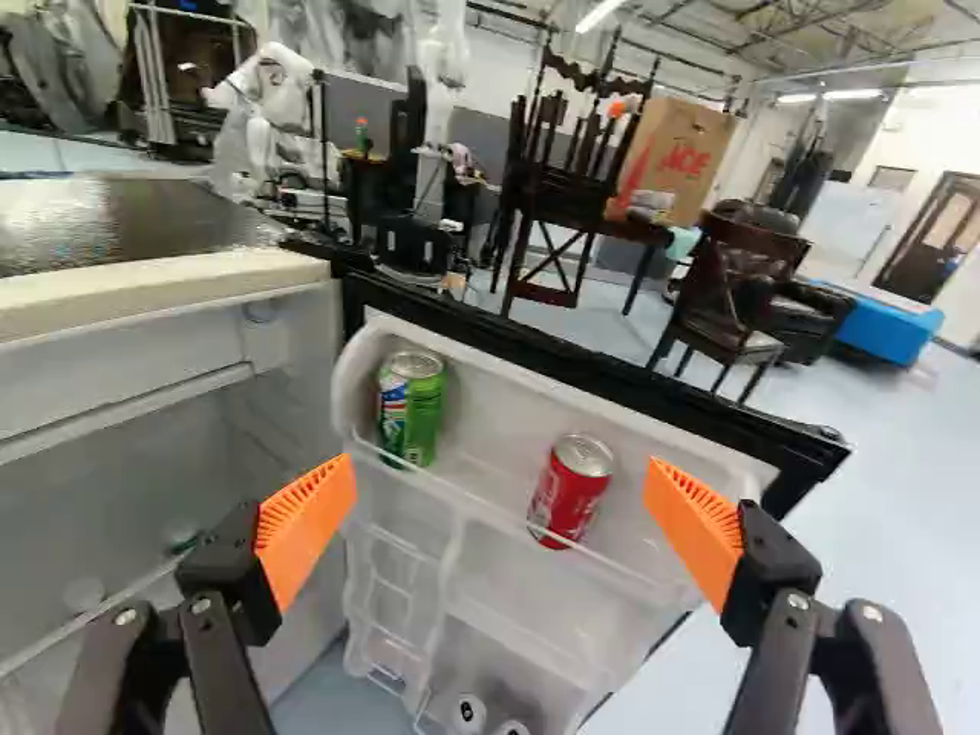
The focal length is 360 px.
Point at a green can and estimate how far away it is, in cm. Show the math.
Position in the image: (414, 374)
Opposite edges: (411, 351), (411, 463)
Size in pixels = 463 - 351 = 112 px
Real size ≈ 11.2 cm
Depth = focal length * real size / size in pixels = 360 * 11.2 / 112 = 36.0 cm
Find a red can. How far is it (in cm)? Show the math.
Position in the image: (573, 483)
Opposite edges: (552, 532), (591, 439)
Size in pixels = sqrt((591 - 552)^2 + (532 - 439)^2) = 101 px
Real size ≈ 9.0 cm
Depth = focal length * real size / size in pixels = 360 * 9.0 / 101 = 32.1 cm
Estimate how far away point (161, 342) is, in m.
0.346
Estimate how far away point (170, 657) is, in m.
0.099
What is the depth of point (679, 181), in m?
2.136
